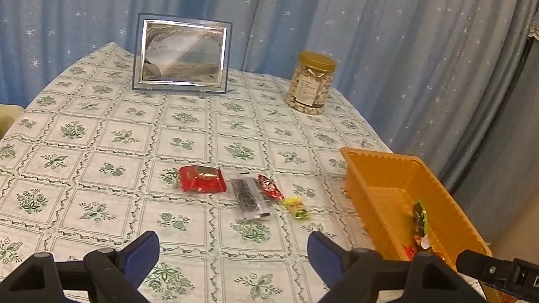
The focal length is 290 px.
Imagine the robot picked up the red snack bag at (203,179) and placed it at the gold lid. Would it have moved the object closer to the camera or farther from the camera?
(1) closer (2) farther
Answer: 2
Relative to the red snack bag at (203,179), is the gold lid on the left or the right in the image?
(1) right (2) left
Answer: 1
In image coordinates, must the gold lid move up or down to reach the red snack bag at (203,179)?
(1) up (2) down
Answer: 2
Quick one: the red snack bag at (203,179) wider than 2.4 inches?
(1) Yes (2) No
Answer: 2
